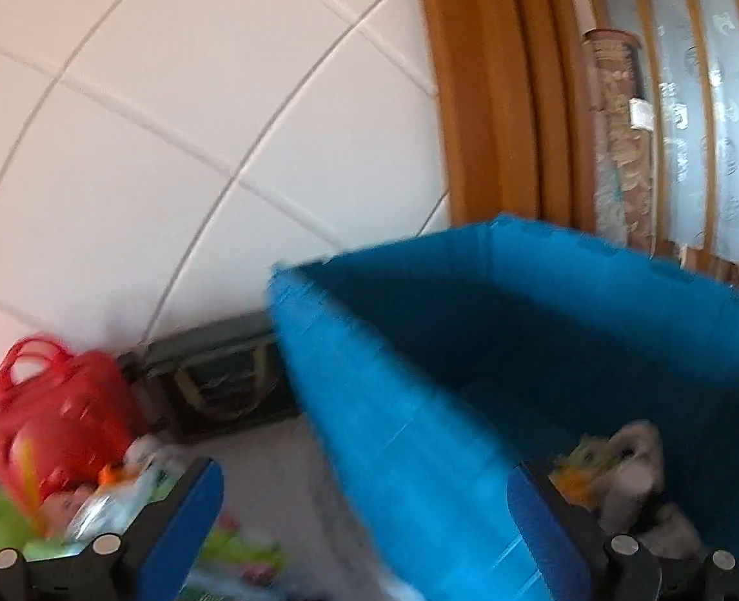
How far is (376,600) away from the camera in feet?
1.09

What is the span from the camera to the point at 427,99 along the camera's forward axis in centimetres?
69.3

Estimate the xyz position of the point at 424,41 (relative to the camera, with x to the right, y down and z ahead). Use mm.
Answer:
(104, -493, 630)

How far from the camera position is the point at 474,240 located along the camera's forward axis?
23.49 inches

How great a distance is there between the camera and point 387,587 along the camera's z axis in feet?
1.13

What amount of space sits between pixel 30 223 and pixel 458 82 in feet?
2.60

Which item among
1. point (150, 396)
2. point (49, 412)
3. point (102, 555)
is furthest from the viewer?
point (150, 396)

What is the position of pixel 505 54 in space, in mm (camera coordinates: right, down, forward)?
(248, -462, 601)

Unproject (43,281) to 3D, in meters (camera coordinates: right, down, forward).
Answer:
(-0.574, -0.055, 0.527)

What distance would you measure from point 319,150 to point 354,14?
290 mm

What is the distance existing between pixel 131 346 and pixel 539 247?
718 mm

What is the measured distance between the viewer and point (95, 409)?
460 mm

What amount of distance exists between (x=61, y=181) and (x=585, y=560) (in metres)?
0.78

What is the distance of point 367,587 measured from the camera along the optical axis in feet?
1.15

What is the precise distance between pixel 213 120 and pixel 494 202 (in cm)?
55.0

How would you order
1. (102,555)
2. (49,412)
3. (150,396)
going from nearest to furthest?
(102,555)
(49,412)
(150,396)

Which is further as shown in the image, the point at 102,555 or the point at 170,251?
the point at 170,251

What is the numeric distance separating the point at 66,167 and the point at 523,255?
0.77 meters

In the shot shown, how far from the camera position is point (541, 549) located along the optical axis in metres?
0.08

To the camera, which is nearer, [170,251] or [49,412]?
[49,412]

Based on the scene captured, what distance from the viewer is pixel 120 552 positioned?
58 millimetres

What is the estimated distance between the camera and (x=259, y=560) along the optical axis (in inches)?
13.34

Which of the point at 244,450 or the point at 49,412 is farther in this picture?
the point at 244,450
